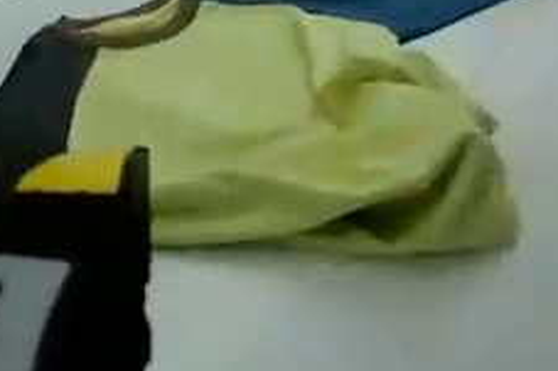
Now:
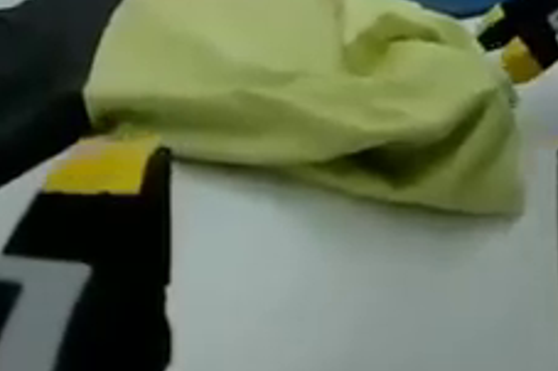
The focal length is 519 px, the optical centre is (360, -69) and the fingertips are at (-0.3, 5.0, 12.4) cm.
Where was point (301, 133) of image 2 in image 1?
[286, 205]
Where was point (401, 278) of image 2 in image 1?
[406, 331]
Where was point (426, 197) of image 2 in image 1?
[419, 245]
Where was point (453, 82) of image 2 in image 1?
[431, 128]
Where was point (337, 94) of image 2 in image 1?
[316, 152]
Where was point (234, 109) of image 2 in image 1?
[216, 190]
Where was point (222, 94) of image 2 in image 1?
[202, 176]
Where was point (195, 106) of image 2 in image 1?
[176, 191]
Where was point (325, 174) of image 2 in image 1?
[314, 238]
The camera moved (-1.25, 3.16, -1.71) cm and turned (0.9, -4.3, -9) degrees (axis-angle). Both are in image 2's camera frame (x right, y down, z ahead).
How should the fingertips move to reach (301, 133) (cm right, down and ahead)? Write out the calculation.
In image 1: (286, 205)
Lens distortion: too large to triangulate
Depth by eye ≈ 25.3 cm
Right of the camera ≈ -3.1 cm
Down from the camera ≈ 10.5 cm
From the fingertips = (right, down, depth) - fingertips = (-3.1, 10.5, 25.3) - (-0.3, 5.0, 12.4) = (-2.8, 5.5, 12.9) cm
If I closed now, would that point be between the fingertips? no
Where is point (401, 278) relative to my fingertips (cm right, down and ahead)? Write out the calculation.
In image 1: (406, 331)
Lens distortion: too large to triangulate
Depth by eye ≈ 21.0 cm
Right of the camera ≈ 2.0 cm
Down from the camera ≈ 16.9 cm
From the fingertips = (right, down, depth) - fingertips = (2.0, 16.9, 21.0) - (-0.3, 5.0, 12.4) = (2.3, 11.9, 8.6) cm
If I closed now, would that point be between the fingertips? no
